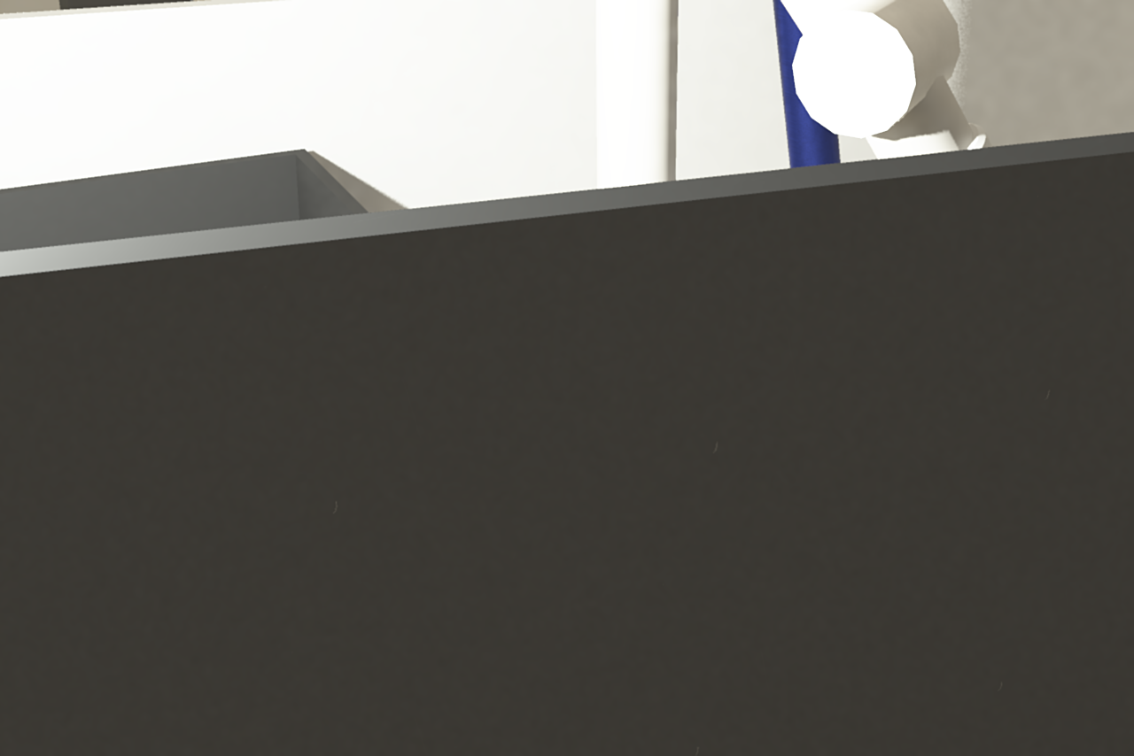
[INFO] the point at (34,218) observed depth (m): 1.48
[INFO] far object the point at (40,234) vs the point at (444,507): point at (40,234)
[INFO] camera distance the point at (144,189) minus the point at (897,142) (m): 0.54
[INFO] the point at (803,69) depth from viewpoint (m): 0.95
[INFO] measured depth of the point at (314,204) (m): 1.53
